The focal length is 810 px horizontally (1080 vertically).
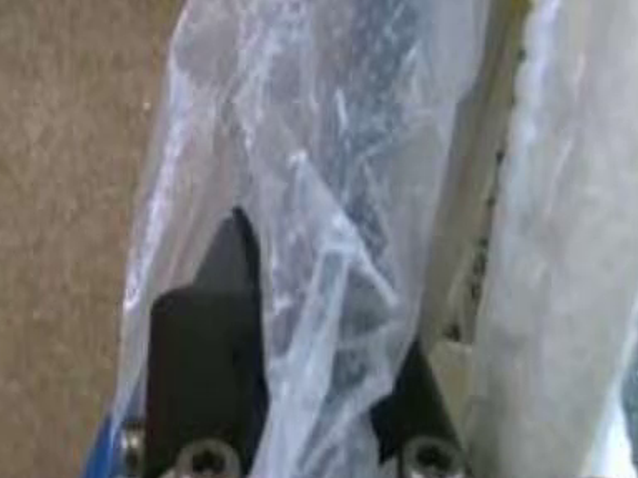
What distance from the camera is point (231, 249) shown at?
135 mm

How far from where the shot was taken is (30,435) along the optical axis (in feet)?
1.33

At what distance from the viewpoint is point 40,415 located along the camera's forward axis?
41.1cm

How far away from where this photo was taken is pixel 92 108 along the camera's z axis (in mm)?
516

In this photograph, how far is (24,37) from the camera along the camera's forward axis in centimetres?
51.9

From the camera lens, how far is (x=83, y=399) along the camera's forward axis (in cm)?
42.5

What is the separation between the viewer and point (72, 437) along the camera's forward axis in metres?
0.41

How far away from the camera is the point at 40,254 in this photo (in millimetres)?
454
